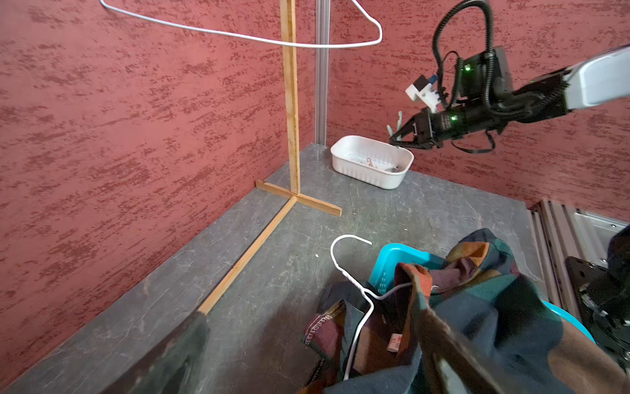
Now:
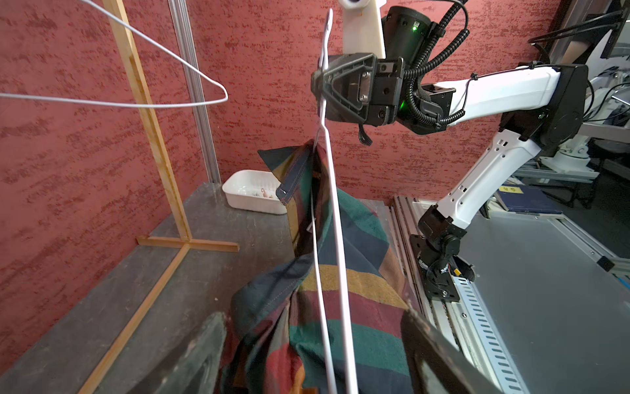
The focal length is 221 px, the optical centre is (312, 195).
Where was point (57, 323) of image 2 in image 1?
[199, 233]
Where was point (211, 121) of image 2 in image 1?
[330, 79]
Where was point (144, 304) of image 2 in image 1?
[259, 240]
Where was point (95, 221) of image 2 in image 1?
[231, 159]
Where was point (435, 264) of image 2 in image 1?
[613, 309]
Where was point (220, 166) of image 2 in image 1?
[328, 129]
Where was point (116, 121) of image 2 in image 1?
[257, 70]
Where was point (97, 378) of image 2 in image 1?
[223, 287]
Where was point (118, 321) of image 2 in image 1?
[239, 247]
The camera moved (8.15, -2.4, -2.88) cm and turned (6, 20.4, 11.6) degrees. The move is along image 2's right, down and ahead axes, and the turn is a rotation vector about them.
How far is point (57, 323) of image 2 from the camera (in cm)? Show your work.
Same point in image 1: (199, 233)
Lens distortion: small, but non-square pixels can throw off triangulation
Depth ≈ 42.7 cm
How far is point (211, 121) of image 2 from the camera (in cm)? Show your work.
Same point in image 1: (330, 79)
Lens distortion: small, but non-square pixels can throw off triangulation
Depth ≈ 81.8 cm
